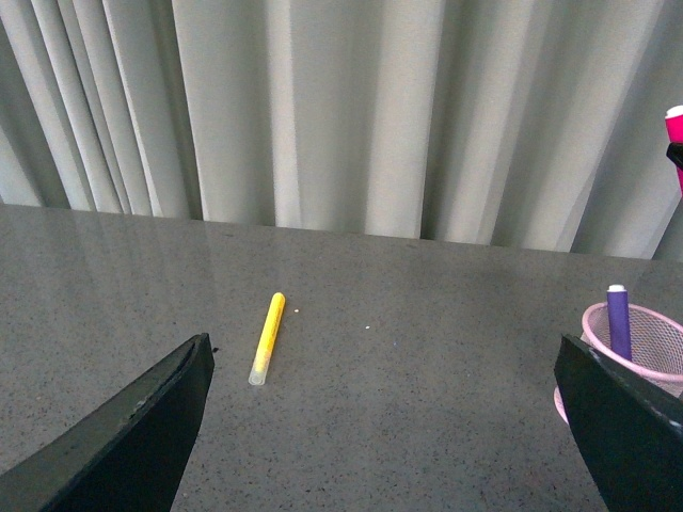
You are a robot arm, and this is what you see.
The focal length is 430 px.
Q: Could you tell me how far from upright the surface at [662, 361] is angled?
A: around 4 degrees
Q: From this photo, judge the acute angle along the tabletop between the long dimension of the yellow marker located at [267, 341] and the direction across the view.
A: around 86 degrees
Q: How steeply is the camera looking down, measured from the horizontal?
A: around 30 degrees
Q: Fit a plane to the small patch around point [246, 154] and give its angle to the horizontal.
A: around 85 degrees
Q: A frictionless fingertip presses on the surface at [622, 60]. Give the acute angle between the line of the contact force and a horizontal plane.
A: around 2 degrees
